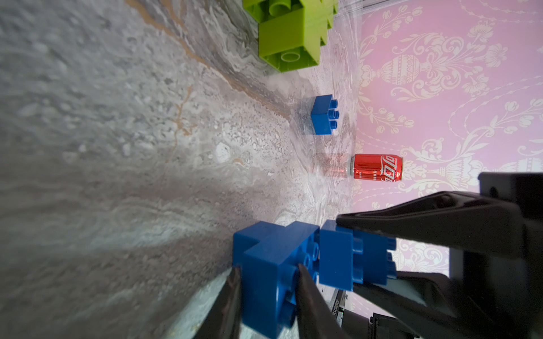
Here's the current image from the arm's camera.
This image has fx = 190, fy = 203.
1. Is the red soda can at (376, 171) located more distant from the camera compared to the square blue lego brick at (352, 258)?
yep
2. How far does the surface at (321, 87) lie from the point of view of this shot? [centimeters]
Roughly 25.3 centimeters from the viewpoint.
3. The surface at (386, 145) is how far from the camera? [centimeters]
Estimated at 60.9 centimeters.
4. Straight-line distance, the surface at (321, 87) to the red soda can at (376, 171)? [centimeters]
The distance is about 32.2 centimeters.
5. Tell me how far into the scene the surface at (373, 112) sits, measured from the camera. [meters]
Somewhere near 0.618 meters.
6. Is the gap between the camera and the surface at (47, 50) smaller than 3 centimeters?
nope
